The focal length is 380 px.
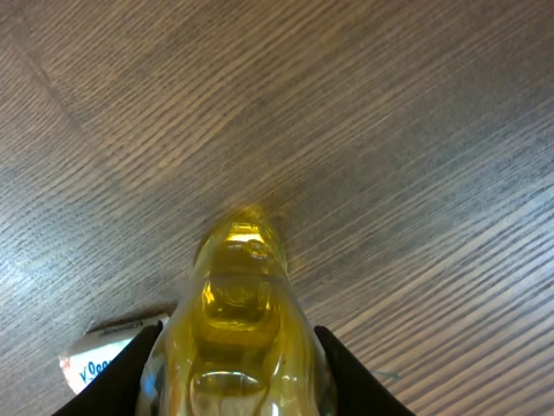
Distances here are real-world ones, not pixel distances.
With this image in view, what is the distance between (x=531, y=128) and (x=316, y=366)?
0.174 meters

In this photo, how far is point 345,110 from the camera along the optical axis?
0.185 meters

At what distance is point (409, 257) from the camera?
200mm

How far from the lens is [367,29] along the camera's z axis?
0.179 metres

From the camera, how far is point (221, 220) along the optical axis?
7.50 inches

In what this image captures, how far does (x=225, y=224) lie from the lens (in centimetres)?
19.1

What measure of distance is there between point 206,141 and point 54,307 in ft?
0.406

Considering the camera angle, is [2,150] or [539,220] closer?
[2,150]

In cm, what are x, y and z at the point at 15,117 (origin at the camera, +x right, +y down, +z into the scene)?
(-13.2, -4.6, 17.5)

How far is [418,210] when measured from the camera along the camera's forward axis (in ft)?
0.642

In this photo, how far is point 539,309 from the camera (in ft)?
0.683

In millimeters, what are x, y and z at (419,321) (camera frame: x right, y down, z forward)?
(75, 60, 206)

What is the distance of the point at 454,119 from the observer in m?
0.189

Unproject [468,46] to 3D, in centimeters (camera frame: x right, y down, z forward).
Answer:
(8.9, -7.5, 18.4)

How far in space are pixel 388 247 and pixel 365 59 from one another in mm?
93

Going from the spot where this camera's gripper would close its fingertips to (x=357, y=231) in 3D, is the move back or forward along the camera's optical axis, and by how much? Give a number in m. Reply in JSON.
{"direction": "forward", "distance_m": 0.101}

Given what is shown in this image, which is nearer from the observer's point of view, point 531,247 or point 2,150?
point 2,150

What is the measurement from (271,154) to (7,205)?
141 millimetres

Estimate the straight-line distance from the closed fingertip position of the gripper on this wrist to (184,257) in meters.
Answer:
0.106

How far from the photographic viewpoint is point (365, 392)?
0.208 ft

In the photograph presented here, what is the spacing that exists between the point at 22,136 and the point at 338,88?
0.160m

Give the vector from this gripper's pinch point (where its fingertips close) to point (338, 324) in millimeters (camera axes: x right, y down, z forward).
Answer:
(43, 27, 110)

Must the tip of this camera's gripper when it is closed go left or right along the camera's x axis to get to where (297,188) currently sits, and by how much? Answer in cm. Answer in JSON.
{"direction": "right", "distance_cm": 2.0}

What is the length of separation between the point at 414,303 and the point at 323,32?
0.144 meters

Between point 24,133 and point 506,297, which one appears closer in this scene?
point 24,133
